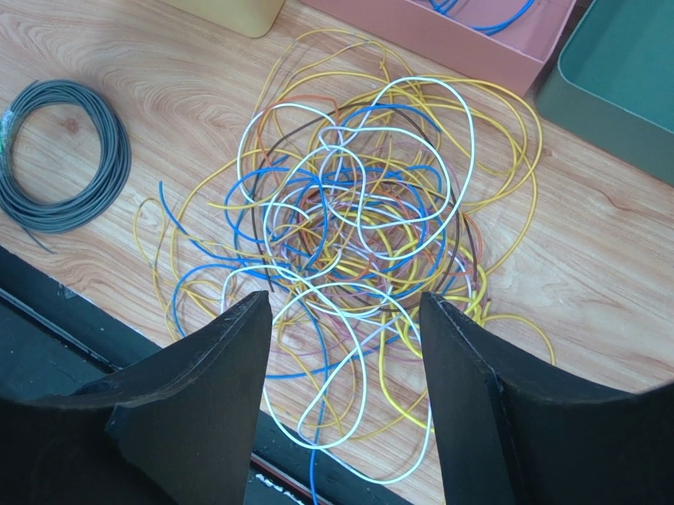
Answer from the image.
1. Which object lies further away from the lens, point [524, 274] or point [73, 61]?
point [73, 61]
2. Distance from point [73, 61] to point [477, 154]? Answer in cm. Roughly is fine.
34
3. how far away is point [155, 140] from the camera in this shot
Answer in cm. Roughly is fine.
36
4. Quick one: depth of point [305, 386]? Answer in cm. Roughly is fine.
33
